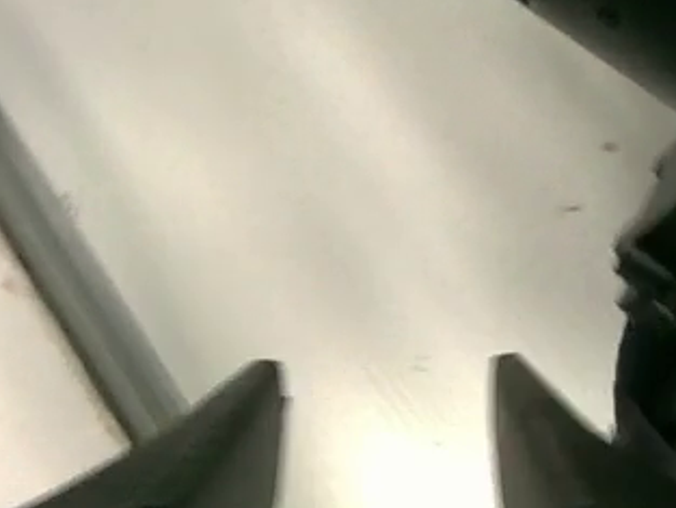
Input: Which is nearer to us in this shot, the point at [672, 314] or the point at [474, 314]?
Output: The point at [672, 314]
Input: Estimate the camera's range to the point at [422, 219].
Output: About 13.3 in
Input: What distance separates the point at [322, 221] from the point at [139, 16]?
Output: About 4.7 in
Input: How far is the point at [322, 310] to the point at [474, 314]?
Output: About 2.5 in
